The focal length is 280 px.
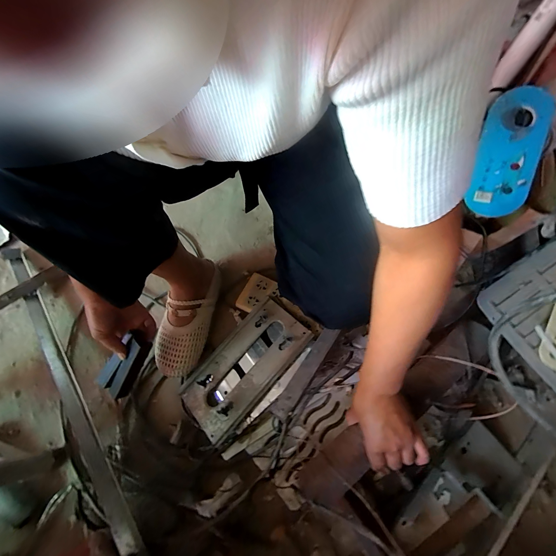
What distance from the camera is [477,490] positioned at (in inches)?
16.81

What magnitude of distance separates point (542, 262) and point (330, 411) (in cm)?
46.3

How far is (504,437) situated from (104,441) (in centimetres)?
72.0

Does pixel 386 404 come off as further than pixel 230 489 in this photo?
No

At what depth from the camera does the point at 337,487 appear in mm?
409

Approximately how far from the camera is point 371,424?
378 mm

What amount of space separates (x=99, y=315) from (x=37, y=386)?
1.010 feet

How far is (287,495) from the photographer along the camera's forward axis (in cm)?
45.9

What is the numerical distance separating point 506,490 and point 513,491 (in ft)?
0.034

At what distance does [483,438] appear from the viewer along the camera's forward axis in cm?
47.4

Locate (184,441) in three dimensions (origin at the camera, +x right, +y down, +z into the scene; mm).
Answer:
(-166, 291, 490)

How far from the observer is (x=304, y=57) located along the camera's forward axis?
0.136 metres

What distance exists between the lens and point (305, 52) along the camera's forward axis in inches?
5.25

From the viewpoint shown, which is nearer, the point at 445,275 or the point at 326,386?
the point at 445,275

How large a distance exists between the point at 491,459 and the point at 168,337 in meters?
0.614

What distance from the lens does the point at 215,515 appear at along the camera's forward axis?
0.416 m

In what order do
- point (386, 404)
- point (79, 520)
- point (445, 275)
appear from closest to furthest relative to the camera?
1. point (445, 275)
2. point (386, 404)
3. point (79, 520)

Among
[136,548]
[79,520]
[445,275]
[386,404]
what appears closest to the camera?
[445,275]

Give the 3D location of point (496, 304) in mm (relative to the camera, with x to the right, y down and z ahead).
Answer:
(373, 45, 471)

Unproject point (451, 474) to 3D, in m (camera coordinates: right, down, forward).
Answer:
(0.272, 0.308, 0.433)

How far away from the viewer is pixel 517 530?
0.442m

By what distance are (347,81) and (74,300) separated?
739mm
